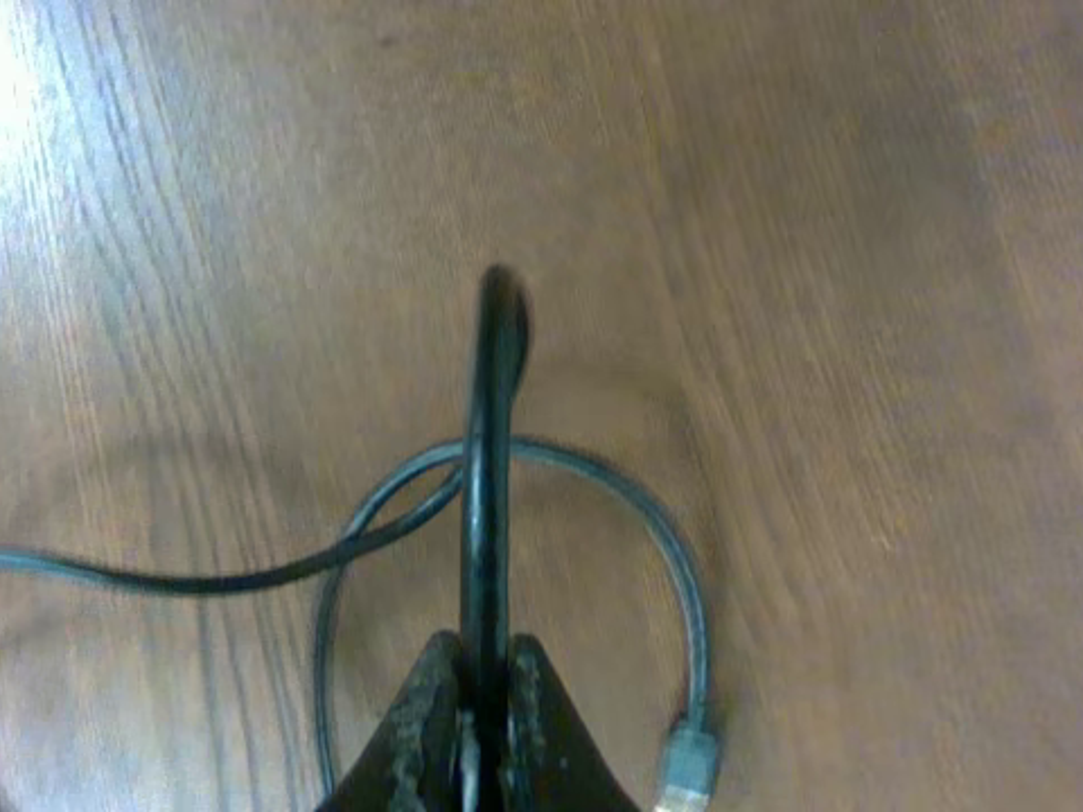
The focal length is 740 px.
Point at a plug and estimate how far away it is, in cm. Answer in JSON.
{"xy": [691, 747], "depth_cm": 21.1}
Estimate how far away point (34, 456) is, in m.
0.233
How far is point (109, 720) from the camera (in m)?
0.224
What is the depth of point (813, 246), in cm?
22.4
